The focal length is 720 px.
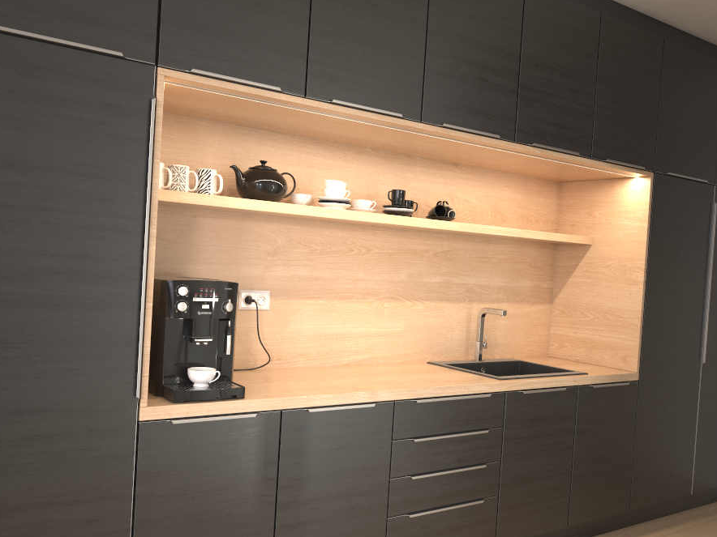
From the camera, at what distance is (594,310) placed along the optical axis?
12.9 feet

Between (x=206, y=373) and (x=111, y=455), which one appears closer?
(x=111, y=455)

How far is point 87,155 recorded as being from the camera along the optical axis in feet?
6.93

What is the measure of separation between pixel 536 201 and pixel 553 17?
114 cm

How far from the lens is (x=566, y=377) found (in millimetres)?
3390

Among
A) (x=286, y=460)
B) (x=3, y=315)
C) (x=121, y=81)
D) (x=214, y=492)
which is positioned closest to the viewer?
(x=3, y=315)

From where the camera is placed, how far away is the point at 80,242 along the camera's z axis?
6.93 feet

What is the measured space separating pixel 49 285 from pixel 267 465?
0.95 meters

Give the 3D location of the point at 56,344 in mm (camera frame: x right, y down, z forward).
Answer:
(-867, 219, 2086)

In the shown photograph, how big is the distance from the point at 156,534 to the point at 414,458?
1.05m

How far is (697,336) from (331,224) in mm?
2248

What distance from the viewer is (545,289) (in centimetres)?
416

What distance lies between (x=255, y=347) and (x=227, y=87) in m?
1.20

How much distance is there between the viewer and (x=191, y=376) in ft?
7.90

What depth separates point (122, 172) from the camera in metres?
2.17

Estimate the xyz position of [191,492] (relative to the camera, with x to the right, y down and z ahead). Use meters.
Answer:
(-0.54, 0.73, 2.34)

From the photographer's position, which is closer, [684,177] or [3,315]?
[3,315]

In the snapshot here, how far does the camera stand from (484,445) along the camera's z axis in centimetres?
309

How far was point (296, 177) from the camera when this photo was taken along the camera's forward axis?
10.4 ft

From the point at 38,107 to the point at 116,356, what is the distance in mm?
748

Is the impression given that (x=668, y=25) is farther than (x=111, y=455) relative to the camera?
Yes

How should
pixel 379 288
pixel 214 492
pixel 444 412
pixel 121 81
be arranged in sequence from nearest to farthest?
pixel 121 81
pixel 214 492
pixel 444 412
pixel 379 288

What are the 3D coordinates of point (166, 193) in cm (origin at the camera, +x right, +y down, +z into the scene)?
(-68, -27, 260)
